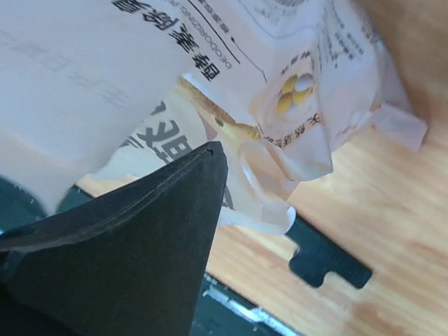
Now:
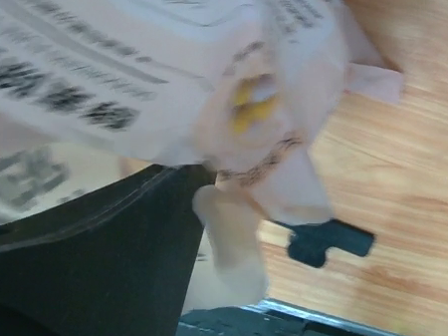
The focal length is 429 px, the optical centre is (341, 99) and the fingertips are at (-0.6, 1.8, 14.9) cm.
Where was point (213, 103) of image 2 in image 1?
[269, 89]
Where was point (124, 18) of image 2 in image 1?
[227, 6]
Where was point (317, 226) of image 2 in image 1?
[321, 245]
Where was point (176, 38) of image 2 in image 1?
[255, 40]
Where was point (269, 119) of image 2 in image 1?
[303, 103]
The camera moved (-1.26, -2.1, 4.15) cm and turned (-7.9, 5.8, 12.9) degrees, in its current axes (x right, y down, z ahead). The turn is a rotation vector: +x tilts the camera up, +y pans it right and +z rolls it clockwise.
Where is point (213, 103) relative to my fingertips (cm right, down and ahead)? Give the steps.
Same point in image 1: (269, 89)
Lens distortion: small
Corrected for the turn = (269, 89) rotated by (7.9, -5.8, -12.9) degrees = (216, 51)
Disparity in y = 51 − 103 = -52 px
Pixels from centre = 51 − 99 = -48 px
Depth = (focal length × move down − pixels from centre × move ahead) / disparity = (429 × (-2.1) − (-48) × 4.15) / (-52) = (-900.9 − (-199.2)) / (-52) = -701.7 / (-52) = 13.5 cm
Right of the camera = (x − centre x) × depth / focal length = (213 − 341) × 13.5 / 429 = -4.0 cm
Down from the camera = (y − centre y) × depth / focal length = (103 − 99) × 13.5 / 429 = 0.1 cm
From the fingertips = (right, down, depth) − fingertips = (-4.0, 0.1, 13.5) − (-0.6, 1.8, 14.9) = (-3.4, -1.7, -1.4) cm
Would the fingertips close on that exact spot? no
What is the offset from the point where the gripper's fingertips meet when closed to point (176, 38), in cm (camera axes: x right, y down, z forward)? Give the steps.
Same point in image 1: (255, 40)
Lens distortion: small
Corrected for the turn = (255, 40) rotated by (7.9, -5.8, -12.9) degrees = (187, 3)
Disparity in y = 3 − 38 = -35 px
Pixels from centre = 3 − 99 = -96 px
Depth = (focal length × move down − pixels from centre × move ahead) / disparity = (429 × (-2.1) − (-96) × 4.15) / (-35) = (-900.9 − (-398.4)) / (-35) = -502.5 / (-35) = 14.4 cm
Right of the camera = (x − centre x) × depth / focal length = (176 − 341) × 14.4 / 429 = -5.5 cm
Down from the camera = (y − centre y) × depth / focal length = (38 − 99) × 14.4 / 429 = -2.0 cm
From the fingertips = (right, down, depth) − fingertips = (-5.5, -2.0, 14.4) − (-0.6, 1.8, 14.9) = (-4.9, -3.8, -0.5) cm
Would the fingertips close on that exact spot? no
